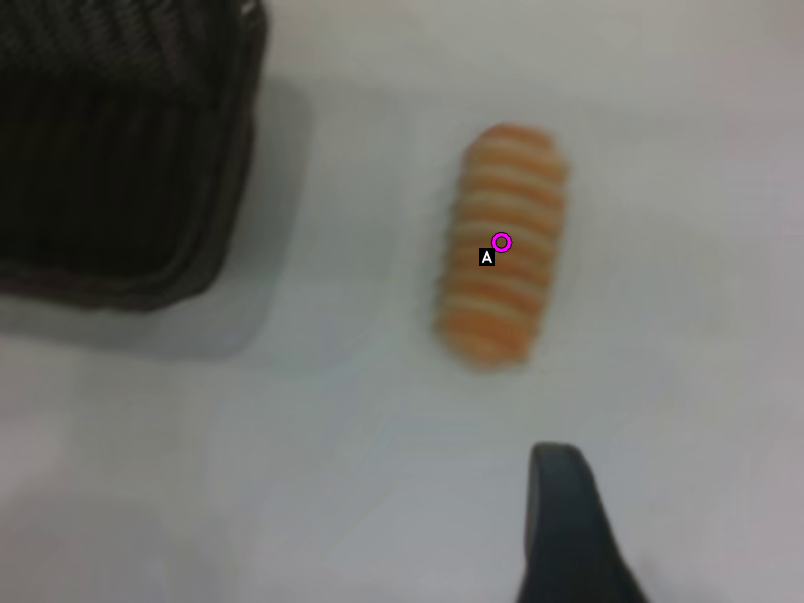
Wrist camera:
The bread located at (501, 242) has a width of 2.4 in.
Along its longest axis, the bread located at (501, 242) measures 5.7 in.
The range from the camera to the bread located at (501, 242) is 16.0 in.
